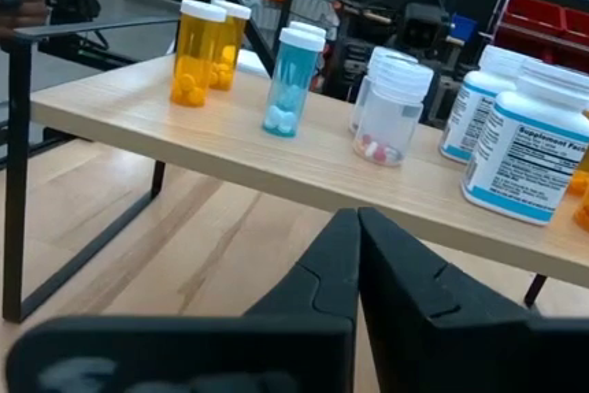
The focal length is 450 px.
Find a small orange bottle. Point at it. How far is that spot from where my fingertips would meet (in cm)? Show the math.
Where the fingertips would meet: pixel (355, 223), depth ≈ 10.9 cm
Small orange bottle: pixel (204, 17), depth ≈ 25.5 cm
Ahead = object depth - fingertip depth = 25.5 - 10.9 = 14.6 cm
Right of the fingertips ≈ -7.3 cm
Down from the fingertips ≈ -9.4 cm
Total distance = sqrt(ahead^2 + right^2 + down^2) = sqrt(14.6^2 + (-7.3)^2 + (-9.4)^2) = 18.8 cm
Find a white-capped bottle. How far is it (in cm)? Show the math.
Pixel: (536, 134)
Edge pixels: (505, 214), (562, 68)
Span in pixels = sqrt((562 - 505)^2 + (214 - 68)^2) = 157 px
True span ≈ 8.2 cm
Distance from the camera = focal length * true span / span in pixels = 450 * 8.2 / 157 = 23.5 cm
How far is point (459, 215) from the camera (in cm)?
22.9
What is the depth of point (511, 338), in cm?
3.8
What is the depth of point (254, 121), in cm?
28.5
